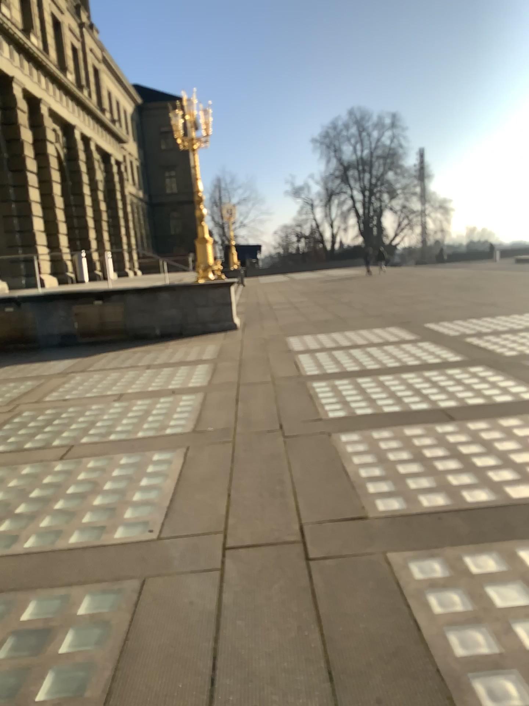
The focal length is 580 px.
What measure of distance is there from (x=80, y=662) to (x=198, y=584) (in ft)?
2.11

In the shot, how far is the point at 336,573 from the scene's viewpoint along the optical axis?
2.79 meters

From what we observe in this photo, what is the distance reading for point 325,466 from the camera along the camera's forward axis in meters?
4.22

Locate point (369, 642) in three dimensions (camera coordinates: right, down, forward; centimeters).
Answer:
(42, 118, 229)

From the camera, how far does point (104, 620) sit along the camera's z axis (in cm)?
259

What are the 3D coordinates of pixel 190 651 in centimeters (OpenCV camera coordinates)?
(-30, 124, 234)

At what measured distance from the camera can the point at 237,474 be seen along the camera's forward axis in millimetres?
4227

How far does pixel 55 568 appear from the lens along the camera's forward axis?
3.05 meters

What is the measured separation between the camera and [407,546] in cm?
299

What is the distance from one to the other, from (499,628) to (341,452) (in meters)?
2.20

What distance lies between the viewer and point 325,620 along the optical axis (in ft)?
8.03

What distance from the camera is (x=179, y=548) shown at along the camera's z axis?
3176mm

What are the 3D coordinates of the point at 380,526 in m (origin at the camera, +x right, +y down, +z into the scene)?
(0.65, 1.01, 3.22)

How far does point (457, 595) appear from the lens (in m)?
2.52

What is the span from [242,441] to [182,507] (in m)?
1.28

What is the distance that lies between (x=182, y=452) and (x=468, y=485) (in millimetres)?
2305
